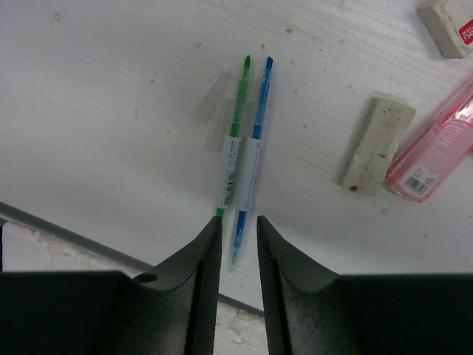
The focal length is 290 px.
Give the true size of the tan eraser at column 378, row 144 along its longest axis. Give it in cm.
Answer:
~5.3 cm.
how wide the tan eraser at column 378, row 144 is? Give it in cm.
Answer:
~2.0 cm.
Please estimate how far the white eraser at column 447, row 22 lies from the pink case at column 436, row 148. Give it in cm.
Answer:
~6.1 cm.
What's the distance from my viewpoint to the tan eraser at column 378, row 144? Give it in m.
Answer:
~0.159 m.
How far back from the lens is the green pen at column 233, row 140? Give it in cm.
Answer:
~17.9 cm.
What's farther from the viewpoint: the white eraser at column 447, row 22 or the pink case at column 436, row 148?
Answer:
The pink case.
